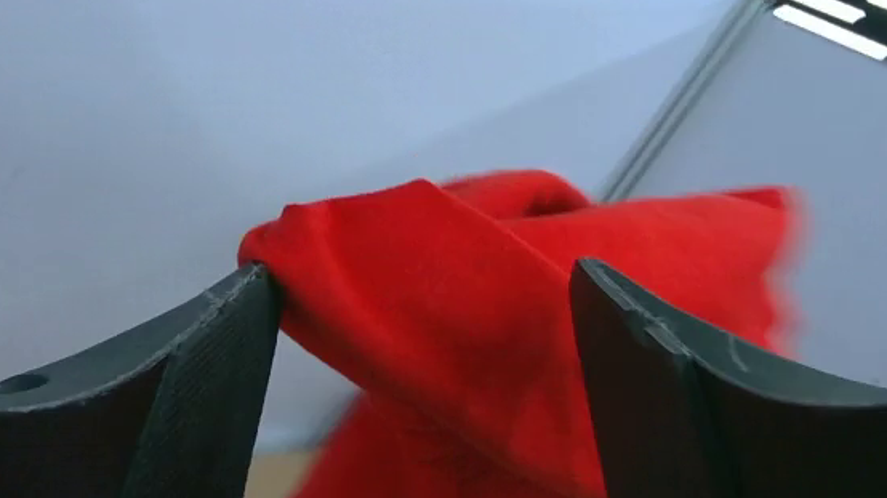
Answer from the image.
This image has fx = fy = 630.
[request] Is the red cloth at [428, 290] inside 0.024 meters of the manipulator's finger tips? Yes or no?
[reply] Yes
